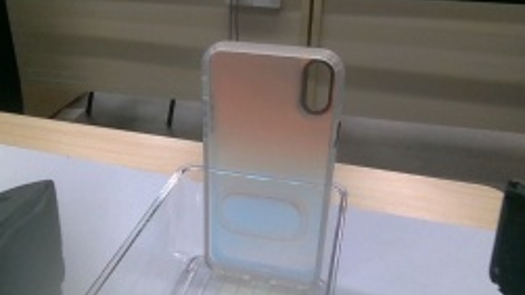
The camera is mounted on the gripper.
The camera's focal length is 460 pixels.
[request] Please check if the frosted translucent phone case seen at (270, 84)'s width goes beyond 6 inches.
[A] Yes [B] No
[reply] B
